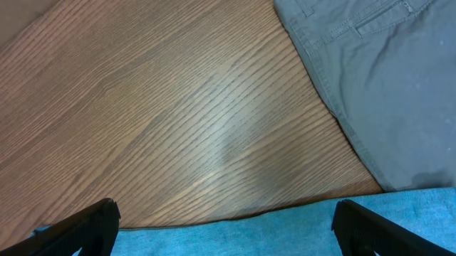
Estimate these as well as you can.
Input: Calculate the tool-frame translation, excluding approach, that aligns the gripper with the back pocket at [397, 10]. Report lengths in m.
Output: Go 0.230 m to the right and 0.087 m up.
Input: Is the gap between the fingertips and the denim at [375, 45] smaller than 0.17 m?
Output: no
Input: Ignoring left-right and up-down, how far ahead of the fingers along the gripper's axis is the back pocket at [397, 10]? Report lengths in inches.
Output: About 10.9 in.
